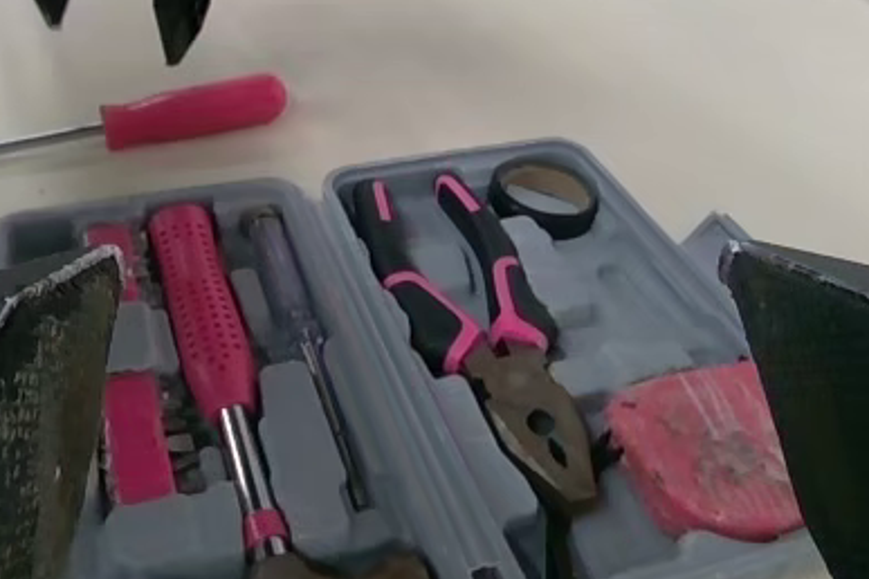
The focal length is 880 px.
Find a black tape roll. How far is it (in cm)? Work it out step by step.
Location: (546, 191)
Edge pixels: (494, 172), (594, 217)
Apparent size = √((594 − 494)² + (217 − 172)²) = 110 px
Actual size ≈ 4.4 cm
Depth = focal length × actual size / apparent size = 880 × 4.4 / 110 = 35.2 cm
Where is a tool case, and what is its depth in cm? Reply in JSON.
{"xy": [641, 308], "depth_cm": 30.4}
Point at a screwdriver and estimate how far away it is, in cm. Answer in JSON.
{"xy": [227, 106], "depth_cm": 40.4}
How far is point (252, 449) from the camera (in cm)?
25.3
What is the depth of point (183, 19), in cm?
38.5
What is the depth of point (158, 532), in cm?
23.2
